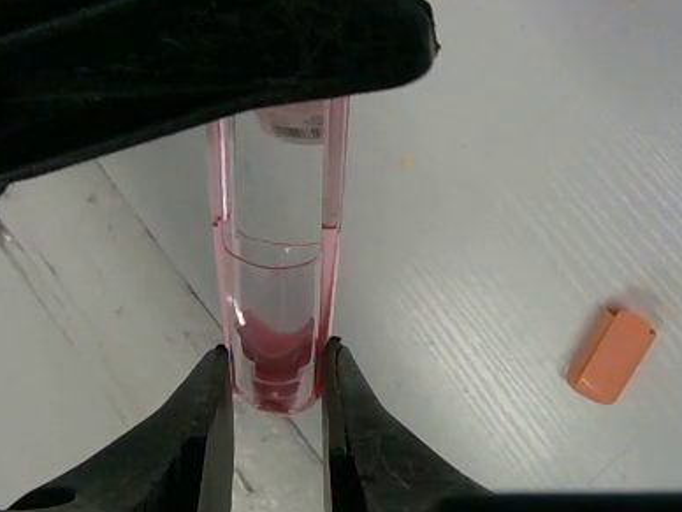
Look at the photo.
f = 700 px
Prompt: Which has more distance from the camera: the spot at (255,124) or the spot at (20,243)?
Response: The farther one is the spot at (20,243).

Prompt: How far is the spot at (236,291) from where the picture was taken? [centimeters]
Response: Estimated at 13.8 cm.

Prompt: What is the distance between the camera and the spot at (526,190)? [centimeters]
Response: It's roughly 31.6 cm from the lens.

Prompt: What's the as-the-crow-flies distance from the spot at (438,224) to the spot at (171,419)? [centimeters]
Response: The distance is about 24.8 cm.

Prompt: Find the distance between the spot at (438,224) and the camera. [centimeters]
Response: Approximately 33.5 cm.

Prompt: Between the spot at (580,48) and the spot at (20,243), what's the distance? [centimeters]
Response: It comes to 35.1 cm.

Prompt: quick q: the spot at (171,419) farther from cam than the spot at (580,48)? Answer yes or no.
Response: no

